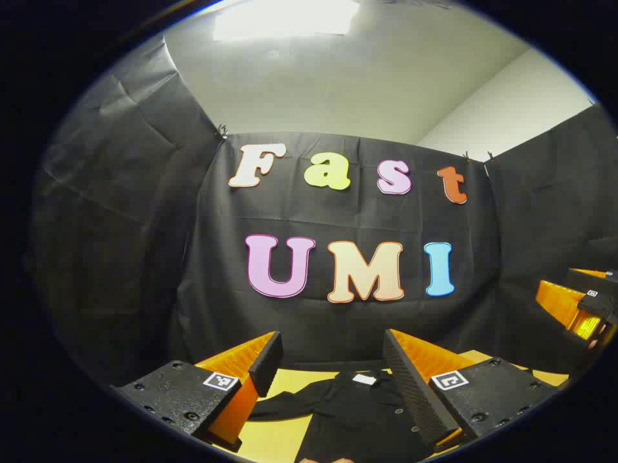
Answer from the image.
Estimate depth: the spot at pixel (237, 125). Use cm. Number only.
249.9
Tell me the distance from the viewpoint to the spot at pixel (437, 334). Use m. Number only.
0.718
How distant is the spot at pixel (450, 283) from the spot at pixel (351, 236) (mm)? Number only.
547
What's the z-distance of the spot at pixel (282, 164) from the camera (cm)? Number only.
101.5
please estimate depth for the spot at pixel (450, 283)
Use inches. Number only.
29.7
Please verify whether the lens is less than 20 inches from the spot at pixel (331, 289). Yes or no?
no
